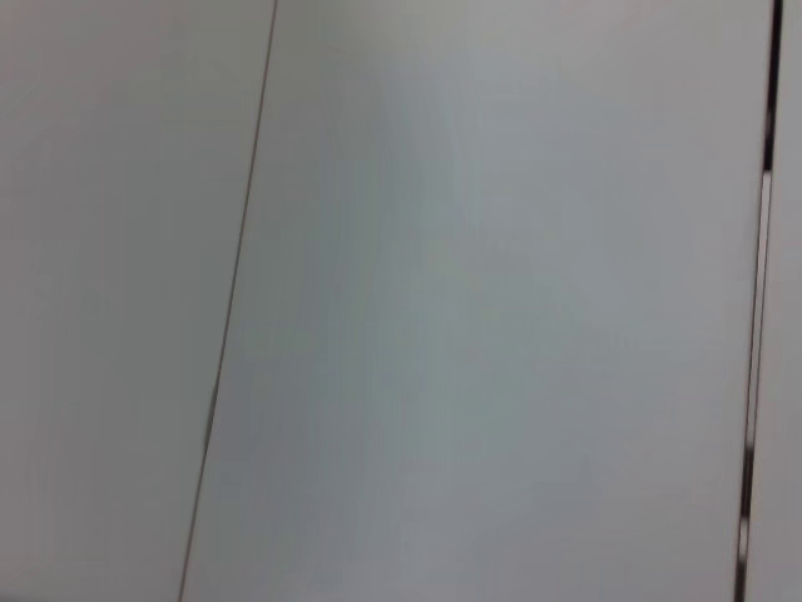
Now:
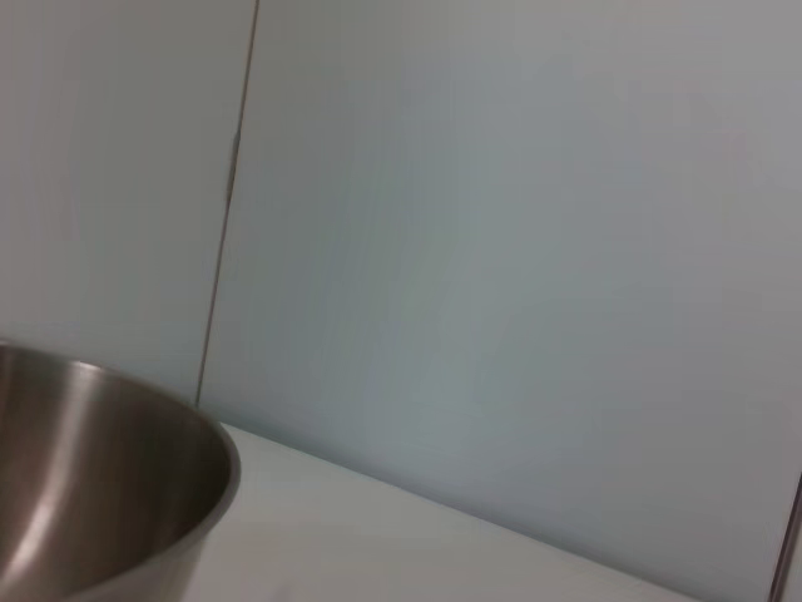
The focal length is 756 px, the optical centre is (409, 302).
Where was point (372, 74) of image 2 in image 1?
[331, 335]
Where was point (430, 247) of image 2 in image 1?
[387, 482]
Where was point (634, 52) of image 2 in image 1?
[541, 315]
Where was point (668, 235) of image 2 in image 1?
[586, 464]
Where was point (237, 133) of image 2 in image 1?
[214, 387]
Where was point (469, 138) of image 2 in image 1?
[415, 386]
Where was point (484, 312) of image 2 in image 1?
[438, 540]
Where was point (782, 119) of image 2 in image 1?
[662, 367]
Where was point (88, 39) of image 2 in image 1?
[84, 312]
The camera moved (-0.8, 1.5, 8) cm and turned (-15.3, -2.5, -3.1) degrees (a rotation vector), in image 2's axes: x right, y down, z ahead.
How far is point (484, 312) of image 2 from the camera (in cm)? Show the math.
Same point in image 1: (438, 540)
Lens distortion: small
Without the rotation = (438, 540) rotated by (15.3, 2.5, 3.1) degrees = (462, 333)
Shift in x = 462 - 484 = -22 px
Pixels from centre = 462 - 409 = 53 px
Depth = (focal length · move right - pixels from centre · move ahead) / shift = (756 · (-0.8) - 53 · 8) / (-22) = (-604.8 - 424) / (-22) = -1028.8 / (-22) = 46.8 cm
